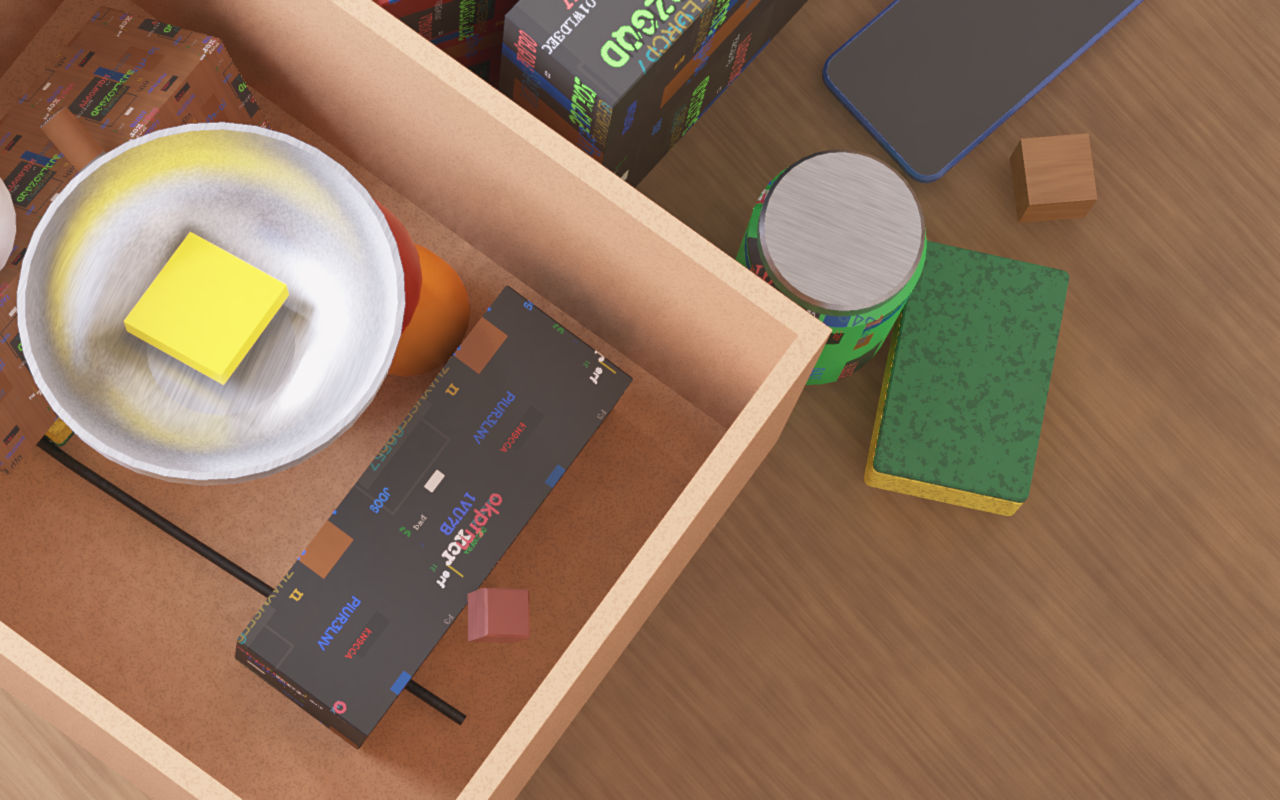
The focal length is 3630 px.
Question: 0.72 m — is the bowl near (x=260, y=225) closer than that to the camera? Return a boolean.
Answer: False

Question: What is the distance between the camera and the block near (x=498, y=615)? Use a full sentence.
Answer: The depth of the block near (x=498, y=615) is 1.55 m.

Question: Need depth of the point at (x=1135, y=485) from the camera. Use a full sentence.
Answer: Looking through the camera, the point at (x=1135, y=485) is about 1.68 m away.

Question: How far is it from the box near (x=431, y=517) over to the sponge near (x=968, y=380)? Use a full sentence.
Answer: The direct distance between the box near (x=431, y=517) and the sponge near (x=968, y=380) works out to 0.26 m.

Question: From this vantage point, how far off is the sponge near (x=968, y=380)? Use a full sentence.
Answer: From the lens, the sponge near (x=968, y=380) is about 1.65 m away.

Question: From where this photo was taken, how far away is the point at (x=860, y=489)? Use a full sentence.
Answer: In camera coordinates, the point at (x=860, y=489) has a depth of 1.67 m.

